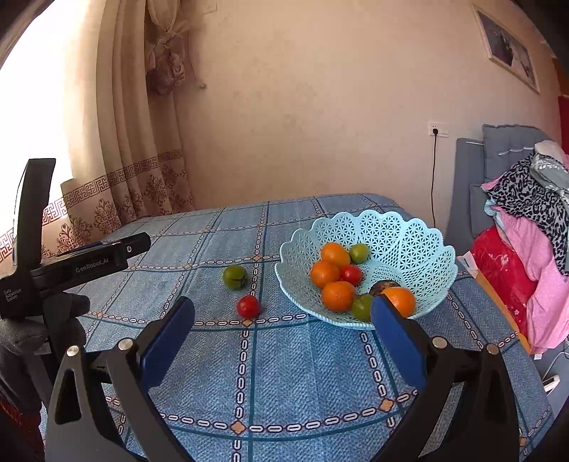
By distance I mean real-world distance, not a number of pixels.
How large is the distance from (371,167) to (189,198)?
1.066m

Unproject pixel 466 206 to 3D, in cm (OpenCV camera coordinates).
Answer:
(119.1, -18.3, 103.5)

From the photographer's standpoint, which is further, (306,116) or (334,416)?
(306,116)

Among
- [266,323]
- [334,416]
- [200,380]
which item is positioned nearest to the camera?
[334,416]

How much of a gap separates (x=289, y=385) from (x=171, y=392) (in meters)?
0.122

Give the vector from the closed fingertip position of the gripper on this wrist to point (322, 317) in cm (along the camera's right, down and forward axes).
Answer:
(3.2, 3.2, 4.1)

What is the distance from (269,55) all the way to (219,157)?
65.4 centimetres

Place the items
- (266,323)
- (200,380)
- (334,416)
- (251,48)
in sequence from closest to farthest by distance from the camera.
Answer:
1. (334,416)
2. (200,380)
3. (266,323)
4. (251,48)

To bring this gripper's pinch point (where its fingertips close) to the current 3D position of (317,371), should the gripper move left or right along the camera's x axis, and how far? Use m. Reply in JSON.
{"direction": "right", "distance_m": 0.031}

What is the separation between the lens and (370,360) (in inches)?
6.75

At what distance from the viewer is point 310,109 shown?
1.016 m

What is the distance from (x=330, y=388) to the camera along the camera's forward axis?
15.6cm

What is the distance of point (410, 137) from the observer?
1040 millimetres

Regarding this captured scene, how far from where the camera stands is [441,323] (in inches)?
7.14

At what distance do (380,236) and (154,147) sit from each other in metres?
0.896

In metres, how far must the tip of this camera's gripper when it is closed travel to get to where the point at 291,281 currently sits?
0.123

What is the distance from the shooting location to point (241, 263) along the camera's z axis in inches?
13.71

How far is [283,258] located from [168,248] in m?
0.277

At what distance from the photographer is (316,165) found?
1.154 m

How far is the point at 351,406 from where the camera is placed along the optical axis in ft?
0.447

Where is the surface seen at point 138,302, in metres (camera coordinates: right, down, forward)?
(-0.226, 0.106, 0.277)

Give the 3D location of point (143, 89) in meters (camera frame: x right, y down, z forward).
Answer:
(-0.579, -0.603, 0.622)

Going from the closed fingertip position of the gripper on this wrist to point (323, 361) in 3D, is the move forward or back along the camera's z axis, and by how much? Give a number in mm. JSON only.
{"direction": "forward", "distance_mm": 54}

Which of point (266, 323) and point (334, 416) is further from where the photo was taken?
point (266, 323)

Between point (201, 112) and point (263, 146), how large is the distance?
41.0cm

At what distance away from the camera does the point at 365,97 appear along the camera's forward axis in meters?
0.964

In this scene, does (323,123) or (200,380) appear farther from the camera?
(323,123)
